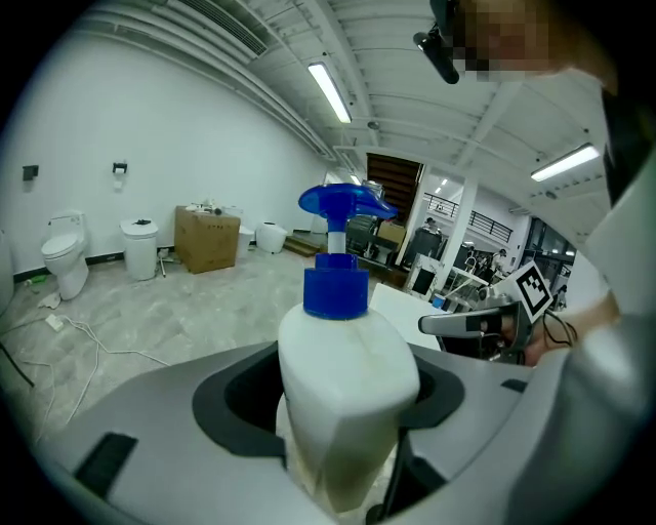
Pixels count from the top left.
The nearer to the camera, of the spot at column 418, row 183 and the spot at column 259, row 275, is the spot at column 259, row 275.
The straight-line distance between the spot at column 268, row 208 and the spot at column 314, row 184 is 1.8 meters.
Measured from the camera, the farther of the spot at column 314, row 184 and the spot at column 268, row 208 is the spot at column 314, row 184.
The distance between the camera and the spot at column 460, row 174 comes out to 2.4 meters.
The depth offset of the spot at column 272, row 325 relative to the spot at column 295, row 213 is -2.8 meters.
